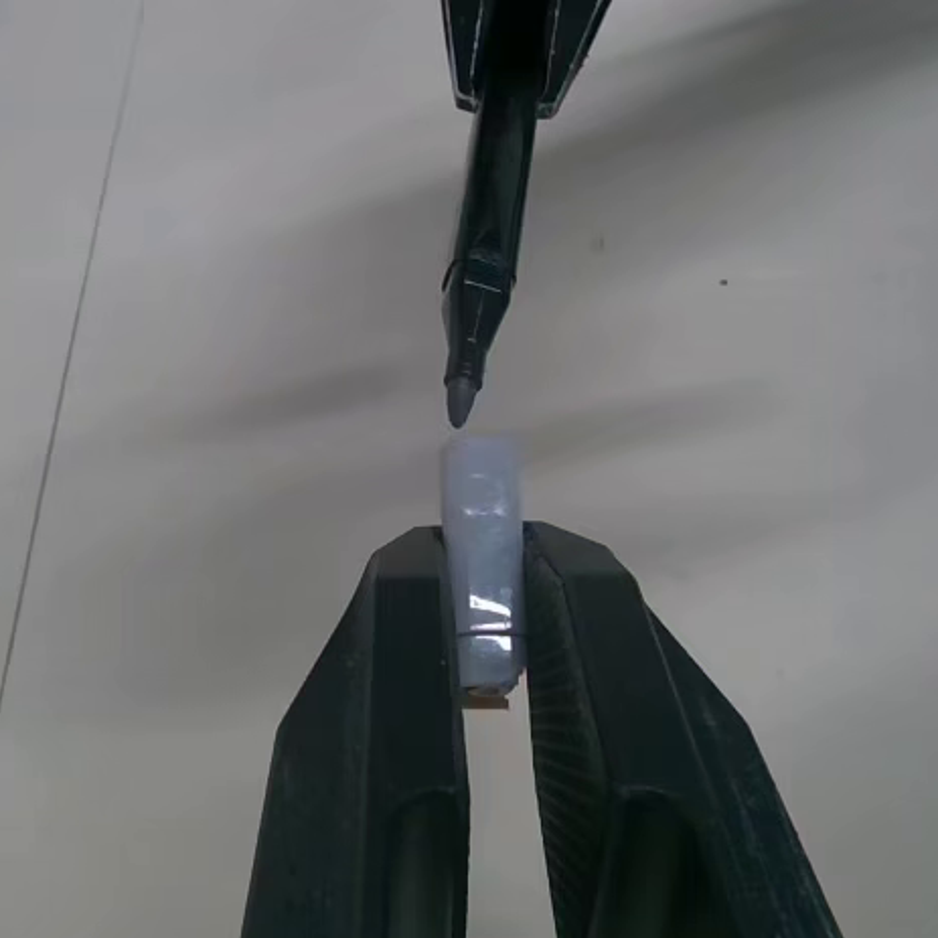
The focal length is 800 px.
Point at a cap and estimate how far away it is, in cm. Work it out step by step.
Location: (481, 552)
Endpoints: (482, 436), (482, 697)
Size in pixels = 697 − 436 = 261 px
Physical size ≈ 3.2 cm
Depth = focal length × physical size ÷ size in pixels = 800 × 3.2 ÷ 261 = 9.8 cm
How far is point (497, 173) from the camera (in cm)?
12.5
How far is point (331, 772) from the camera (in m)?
0.06
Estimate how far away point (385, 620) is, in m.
0.07
